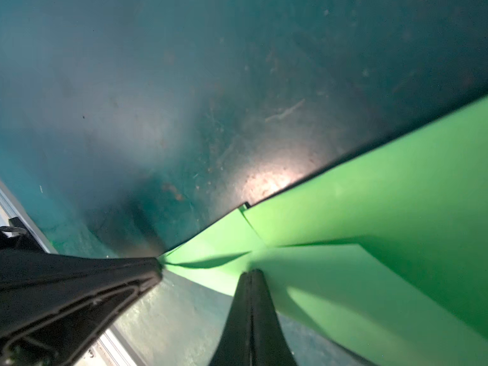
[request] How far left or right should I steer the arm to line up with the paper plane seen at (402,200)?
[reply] About 4.4 cm to the right.
